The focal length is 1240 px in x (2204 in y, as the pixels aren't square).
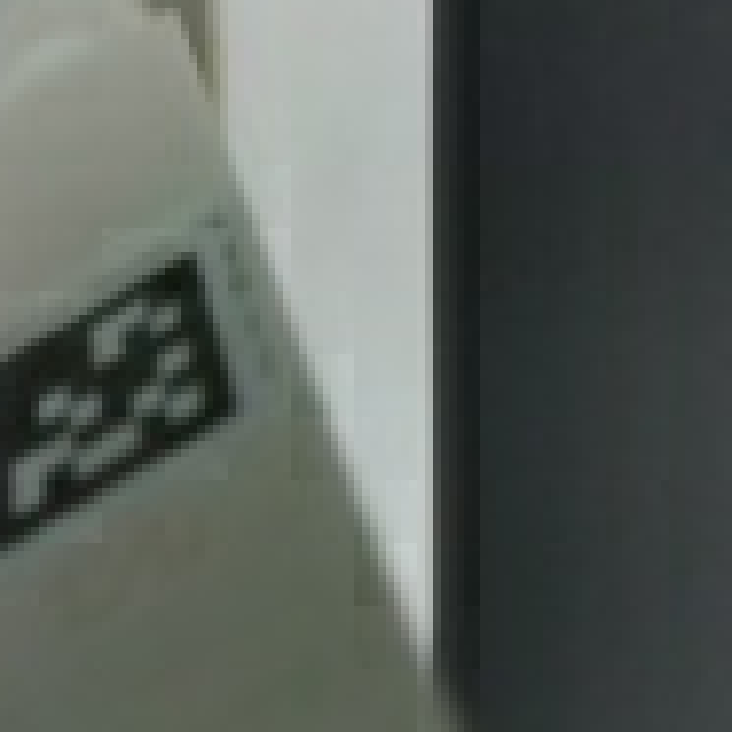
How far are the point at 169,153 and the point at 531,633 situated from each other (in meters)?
0.106

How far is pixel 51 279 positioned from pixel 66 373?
0.037ft

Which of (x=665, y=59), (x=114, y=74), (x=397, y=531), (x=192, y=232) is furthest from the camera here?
(x=665, y=59)

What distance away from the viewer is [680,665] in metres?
0.231

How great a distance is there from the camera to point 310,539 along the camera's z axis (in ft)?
0.324

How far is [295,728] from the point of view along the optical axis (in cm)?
9.0

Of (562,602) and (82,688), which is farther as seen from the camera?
(562,602)

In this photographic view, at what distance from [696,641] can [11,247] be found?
0.144 meters

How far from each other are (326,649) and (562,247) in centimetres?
12.0

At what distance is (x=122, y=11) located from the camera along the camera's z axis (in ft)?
0.545

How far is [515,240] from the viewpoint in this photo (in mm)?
204

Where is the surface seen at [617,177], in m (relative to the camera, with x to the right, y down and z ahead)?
(0.040, -0.017, 0.206)

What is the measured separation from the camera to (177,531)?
102mm

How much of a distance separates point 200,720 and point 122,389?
2.8 cm

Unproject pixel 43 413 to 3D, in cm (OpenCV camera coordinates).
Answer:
(-3.0, 0.3, 11.3)

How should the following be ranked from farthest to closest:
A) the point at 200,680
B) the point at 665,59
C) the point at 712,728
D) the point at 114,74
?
the point at 712,728, the point at 665,59, the point at 114,74, the point at 200,680

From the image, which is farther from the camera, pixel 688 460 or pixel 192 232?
pixel 688 460

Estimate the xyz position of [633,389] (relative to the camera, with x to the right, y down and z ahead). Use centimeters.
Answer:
(4.4, 0.2, 21.6)

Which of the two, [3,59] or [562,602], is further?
[562,602]

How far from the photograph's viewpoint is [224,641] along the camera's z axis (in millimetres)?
95

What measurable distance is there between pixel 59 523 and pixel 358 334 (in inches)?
2.81

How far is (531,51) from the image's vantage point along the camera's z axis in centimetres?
19.7

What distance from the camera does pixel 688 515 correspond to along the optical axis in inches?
8.84
